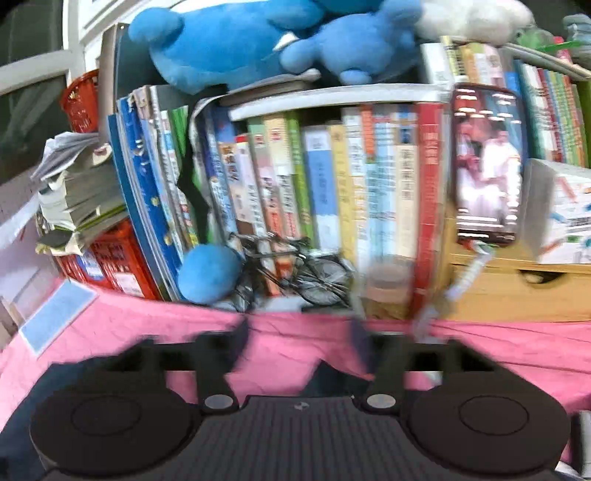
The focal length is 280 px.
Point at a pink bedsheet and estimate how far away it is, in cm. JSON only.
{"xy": [317, 336], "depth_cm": 29.1}
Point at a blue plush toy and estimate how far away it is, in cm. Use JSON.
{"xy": [210, 271], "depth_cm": 29.3}
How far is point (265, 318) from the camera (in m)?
0.319
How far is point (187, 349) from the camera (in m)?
0.083
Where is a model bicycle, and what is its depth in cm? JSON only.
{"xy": [321, 281], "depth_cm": 32.6}
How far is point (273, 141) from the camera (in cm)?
26.1
